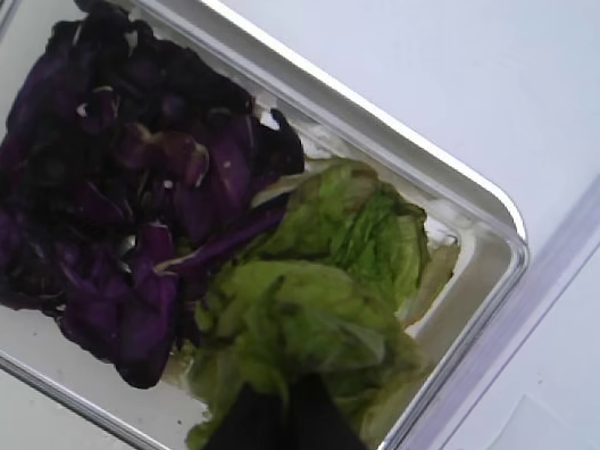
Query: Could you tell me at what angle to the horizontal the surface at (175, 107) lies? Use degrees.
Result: 26
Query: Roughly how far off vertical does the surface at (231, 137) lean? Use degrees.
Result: 74
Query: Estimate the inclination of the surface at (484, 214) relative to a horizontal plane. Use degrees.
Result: 55
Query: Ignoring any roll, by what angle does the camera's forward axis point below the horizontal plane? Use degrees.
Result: 84
